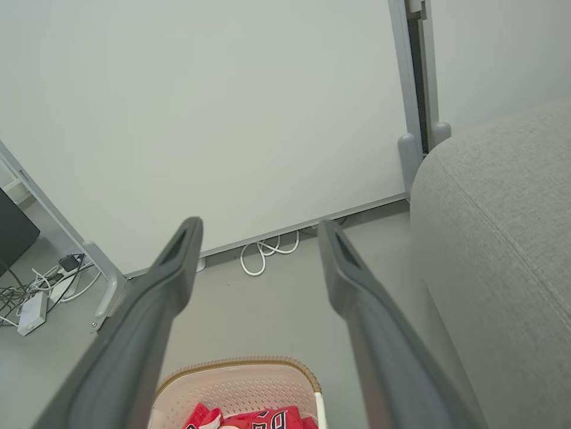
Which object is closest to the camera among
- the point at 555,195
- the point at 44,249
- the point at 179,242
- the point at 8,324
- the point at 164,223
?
the point at 179,242

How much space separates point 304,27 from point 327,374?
0.68 m

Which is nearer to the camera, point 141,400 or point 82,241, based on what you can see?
point 141,400

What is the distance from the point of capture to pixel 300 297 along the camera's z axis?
0.74 meters

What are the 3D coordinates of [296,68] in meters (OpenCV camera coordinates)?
(0.022, -0.311, 0.618)

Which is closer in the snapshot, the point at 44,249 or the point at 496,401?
the point at 496,401

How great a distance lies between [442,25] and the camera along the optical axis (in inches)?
23.03

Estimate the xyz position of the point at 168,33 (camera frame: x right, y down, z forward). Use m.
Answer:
(-0.239, -0.370, 0.565)

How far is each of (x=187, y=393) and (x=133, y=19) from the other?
721mm

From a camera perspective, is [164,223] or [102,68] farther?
[164,223]

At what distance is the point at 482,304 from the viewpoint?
29.5cm

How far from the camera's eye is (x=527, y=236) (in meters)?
0.26

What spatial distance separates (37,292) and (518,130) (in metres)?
1.67

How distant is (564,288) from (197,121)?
670mm

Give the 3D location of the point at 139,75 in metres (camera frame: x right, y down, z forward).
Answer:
(-0.320, -0.304, 0.606)

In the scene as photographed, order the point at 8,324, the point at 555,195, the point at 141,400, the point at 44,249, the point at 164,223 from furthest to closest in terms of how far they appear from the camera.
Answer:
the point at 44,249 → the point at 8,324 → the point at 164,223 → the point at 555,195 → the point at 141,400

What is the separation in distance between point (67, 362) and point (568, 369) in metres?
1.10

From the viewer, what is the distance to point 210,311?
0.79 metres

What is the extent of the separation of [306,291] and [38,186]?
78.6 cm

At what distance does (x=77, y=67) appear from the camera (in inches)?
23.08

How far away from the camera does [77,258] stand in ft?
4.19

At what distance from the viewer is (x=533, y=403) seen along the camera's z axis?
226 millimetres

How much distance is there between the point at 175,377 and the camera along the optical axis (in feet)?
1.55
